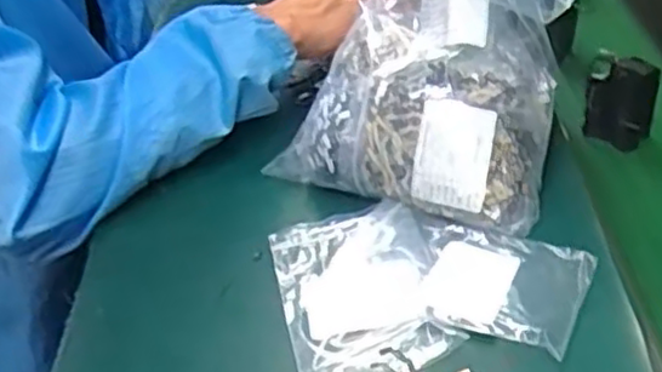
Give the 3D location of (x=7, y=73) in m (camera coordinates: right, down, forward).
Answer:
(-0.214, -0.078, 0.584)

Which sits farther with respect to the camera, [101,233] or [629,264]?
[101,233]

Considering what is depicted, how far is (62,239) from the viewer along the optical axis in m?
0.59

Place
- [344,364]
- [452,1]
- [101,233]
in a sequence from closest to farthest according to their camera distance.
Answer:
[344,364]
[452,1]
[101,233]

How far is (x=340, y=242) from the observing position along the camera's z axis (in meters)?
0.53

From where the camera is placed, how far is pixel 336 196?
57.5cm

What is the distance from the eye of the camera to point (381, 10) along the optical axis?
59.5 cm

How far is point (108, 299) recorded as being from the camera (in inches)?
20.92

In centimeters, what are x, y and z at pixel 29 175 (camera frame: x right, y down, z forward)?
(-19.4, -0.8, 56.9)

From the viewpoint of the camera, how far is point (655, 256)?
495 millimetres

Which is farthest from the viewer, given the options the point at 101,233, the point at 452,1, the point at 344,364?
the point at 101,233

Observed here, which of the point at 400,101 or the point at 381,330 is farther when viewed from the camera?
the point at 400,101

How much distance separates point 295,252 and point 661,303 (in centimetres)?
23.8

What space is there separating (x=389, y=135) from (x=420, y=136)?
0.069 ft

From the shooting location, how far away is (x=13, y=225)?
574mm

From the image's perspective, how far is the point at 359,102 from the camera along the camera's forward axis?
547mm

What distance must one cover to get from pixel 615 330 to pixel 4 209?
1.319 feet

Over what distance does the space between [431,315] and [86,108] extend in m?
0.30

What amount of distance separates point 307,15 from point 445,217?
23.9cm

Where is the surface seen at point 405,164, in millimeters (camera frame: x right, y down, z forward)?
(51, -15, 535)

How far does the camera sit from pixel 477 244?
52.0 cm

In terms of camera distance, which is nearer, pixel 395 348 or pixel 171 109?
pixel 395 348

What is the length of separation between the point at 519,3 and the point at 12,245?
37.4 centimetres
